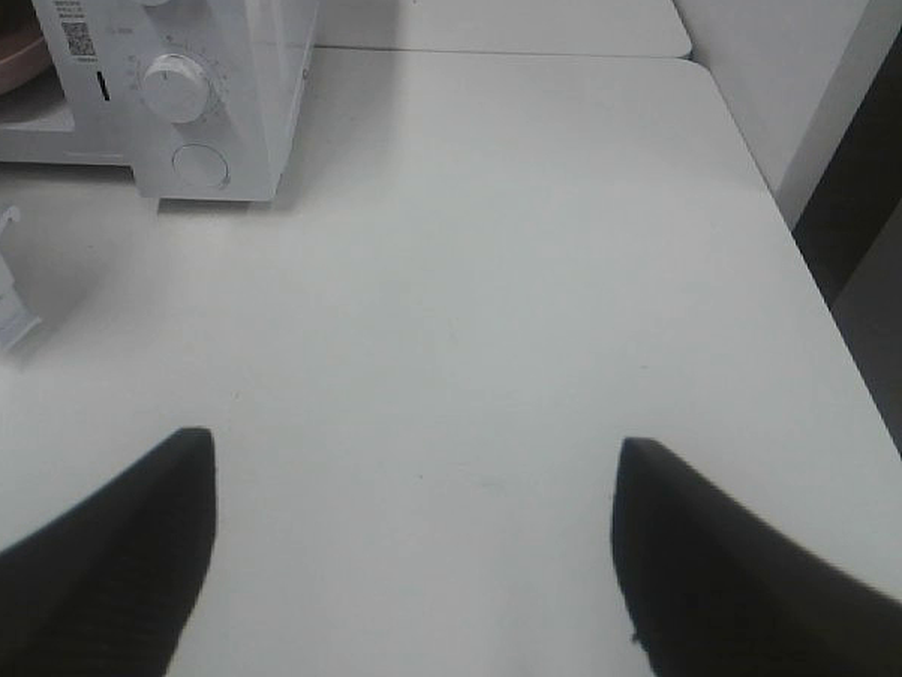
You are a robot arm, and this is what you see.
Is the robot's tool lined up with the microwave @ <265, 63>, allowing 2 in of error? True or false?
false
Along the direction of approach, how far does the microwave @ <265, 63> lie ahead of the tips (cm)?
36.8
